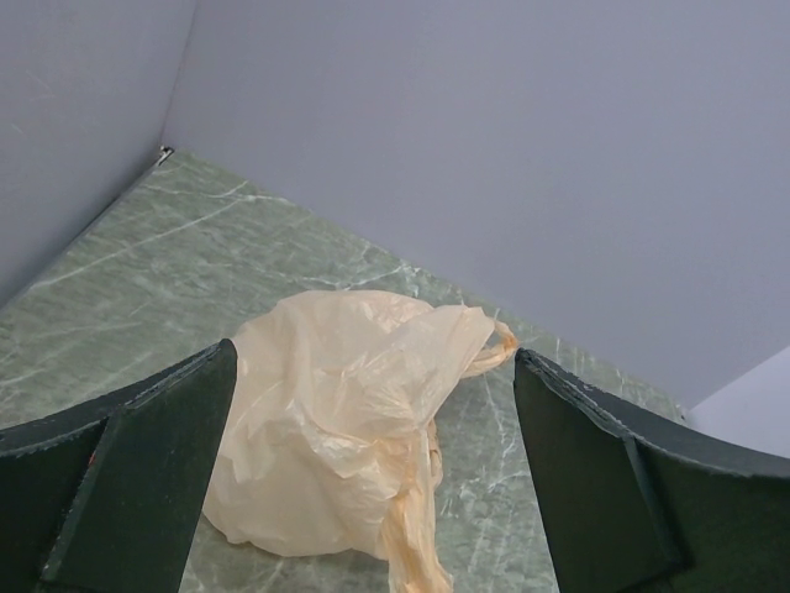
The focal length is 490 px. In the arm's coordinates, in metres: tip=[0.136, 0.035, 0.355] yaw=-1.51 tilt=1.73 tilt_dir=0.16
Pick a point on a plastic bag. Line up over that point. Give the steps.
Plastic bag: pixel (327, 468)
Going straight down, the gripper lands: below the picture
Gap right in the picture ≈ 0.060 m
Gap up in the picture ≈ 0.073 m
Picture right, in the arm's axes = (cos(yaw), sin(yaw)) = (cos(-1.51), sin(-1.51)) = (0.061, -0.998)
Picture up, in the arm's axes = (-sin(yaw), cos(yaw)) = (0.998, 0.061)
Move = gap right * picture right + gap up * picture up = 0.060 * (0.061, -0.998) + 0.073 * (0.998, 0.061) = (0.077, -0.055) m
Goal = tip + move = (0.136, 0.035) + (0.077, -0.055) = (0.213, -0.020) m
Length of the move = sqrt(0.077^2 + (-0.055)^2) = 0.095 m
Lined up before moving (within 0.02 m)? 0.095 >= 0.02, so no
